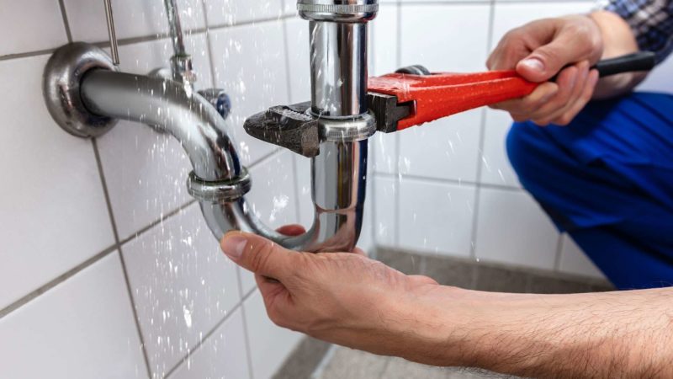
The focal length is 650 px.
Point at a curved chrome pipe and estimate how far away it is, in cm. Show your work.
Location: (225, 158)
Opposite edges: (83, 77), (361, 224)
Span in the image = sqrt((361 - 83)^2 + (224 - 77)^2) = 314 px
Real span ≈ 18.7 cm
Distance from the camera = focal length * real span / span in the image = 650 * 18.7 / 314 = 38.7 cm
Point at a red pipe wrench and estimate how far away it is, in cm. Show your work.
Location: (462, 92)
Opposite edges: (371, 104), (654, 61)
Span in the image = sqrt((654 - 371)^2 + (104 - 61)^2) = 286 px
Real span ≈ 18.9 cm
Distance from the camera = focal length * real span / span in the image = 650 * 18.9 / 286 = 43.0 cm
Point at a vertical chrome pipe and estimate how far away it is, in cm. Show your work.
Location: (338, 68)
Opposite edges: (337, 23), (339, 117)
Span in the image = sqrt((339 - 337)^2 + (117 - 23)^2) = 94 px
Real span ≈ 5.4 cm
Distance from the camera = focal length * real span / span in the image = 650 * 5.4 / 94 = 37.3 cm
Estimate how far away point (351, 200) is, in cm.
40.4
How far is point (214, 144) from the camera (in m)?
0.386
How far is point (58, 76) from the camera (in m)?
0.375
